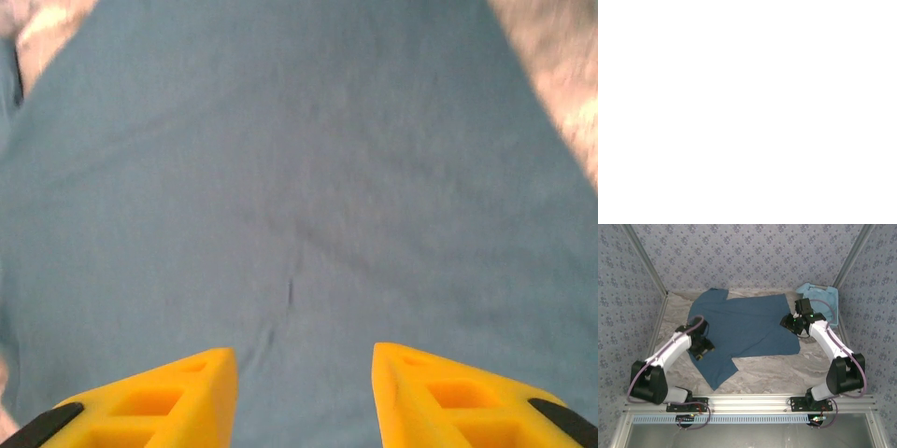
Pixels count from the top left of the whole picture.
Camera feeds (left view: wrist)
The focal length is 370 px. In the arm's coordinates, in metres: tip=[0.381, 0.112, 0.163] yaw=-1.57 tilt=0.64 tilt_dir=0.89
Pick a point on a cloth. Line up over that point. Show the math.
Cloth: at (299, 187)
Where the gripper would land: (424, 268)
Gap right in the picture ≈ -0.085 m
Gap up in the picture ≈ 0.052 m
Picture right, in the arm's axes = (cos(yaw), sin(yaw)) = (cos(-1.57), sin(-1.57)) = (0.001, -1.000)
Picture up, in the arm's axes = (-sin(yaw), cos(yaw)) = (1.000, 0.001)
Move = gap right × picture right + gap up × picture up = -0.085 × (0.001, -1.000) + 0.052 × (1.000, 0.001) = (0.052, 0.085) m
Target = tip + move = (0.381, 0.112) + (0.052, 0.085) = (0.433, 0.197) m
Length of the move = √(0.052² + 0.085²) = 0.100 m
Lined up before the move (within 0.02 m)? 0.100 ≥ 0.02, so no
